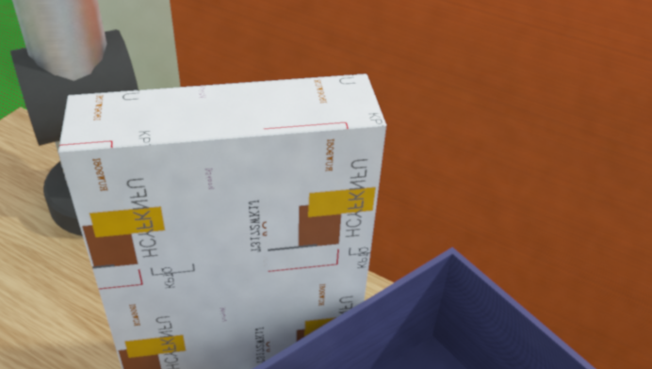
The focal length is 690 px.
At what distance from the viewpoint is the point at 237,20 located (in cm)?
105.2

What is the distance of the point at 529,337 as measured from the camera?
0.544m

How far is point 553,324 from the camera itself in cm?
108.8

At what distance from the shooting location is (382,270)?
1229mm

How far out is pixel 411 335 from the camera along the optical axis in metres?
0.628

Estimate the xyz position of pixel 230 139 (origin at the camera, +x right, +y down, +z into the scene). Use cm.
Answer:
(-5.7, -2.7, 41.2)

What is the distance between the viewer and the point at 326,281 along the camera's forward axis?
20.52 inches

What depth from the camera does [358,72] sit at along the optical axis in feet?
3.252

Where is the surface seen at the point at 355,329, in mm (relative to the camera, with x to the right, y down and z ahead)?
(23, 115, 549)

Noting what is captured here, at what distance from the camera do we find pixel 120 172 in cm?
41.5

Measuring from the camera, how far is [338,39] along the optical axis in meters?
0.973

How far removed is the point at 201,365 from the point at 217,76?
676mm

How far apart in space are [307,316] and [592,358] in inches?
27.88

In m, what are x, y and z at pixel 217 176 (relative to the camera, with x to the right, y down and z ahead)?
(-0.068, -0.005, 0.430)

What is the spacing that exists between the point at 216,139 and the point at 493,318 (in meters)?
0.293

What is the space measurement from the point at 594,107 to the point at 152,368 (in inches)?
23.31

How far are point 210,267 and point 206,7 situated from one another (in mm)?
680

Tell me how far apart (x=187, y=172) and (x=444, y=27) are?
1.788 ft
